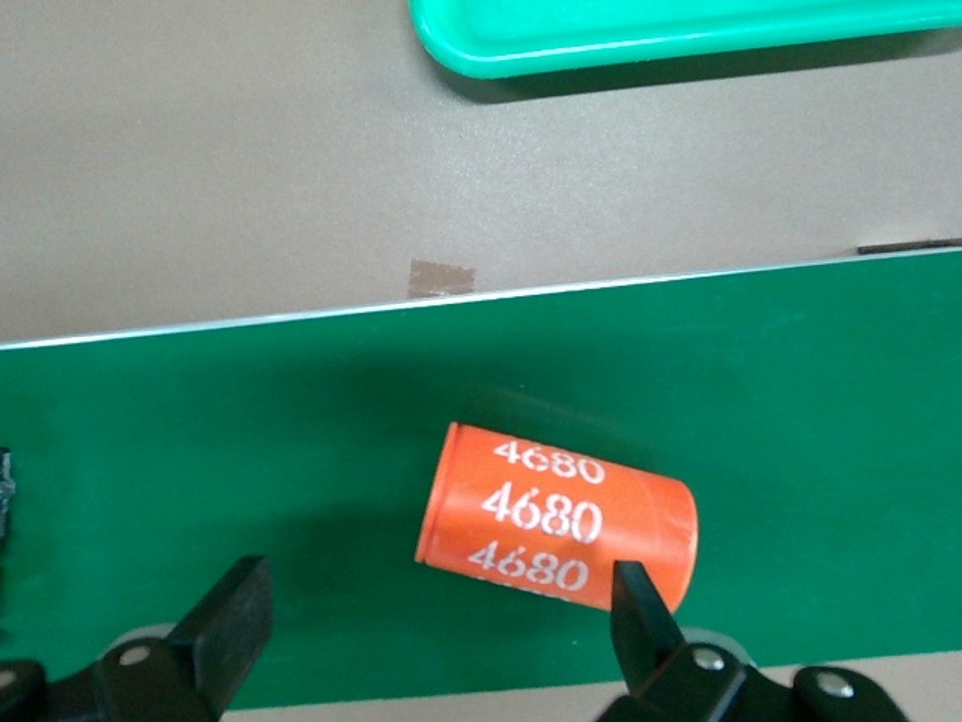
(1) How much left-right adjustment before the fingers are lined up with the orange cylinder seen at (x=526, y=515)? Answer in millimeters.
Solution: right 23
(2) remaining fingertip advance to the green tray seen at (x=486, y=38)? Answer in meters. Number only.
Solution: 0.101
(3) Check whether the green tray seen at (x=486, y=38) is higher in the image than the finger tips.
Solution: yes
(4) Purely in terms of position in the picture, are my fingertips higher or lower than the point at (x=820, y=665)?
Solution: higher
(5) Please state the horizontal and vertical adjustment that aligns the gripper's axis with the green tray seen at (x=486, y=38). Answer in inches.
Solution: right 0.5, up 7.3
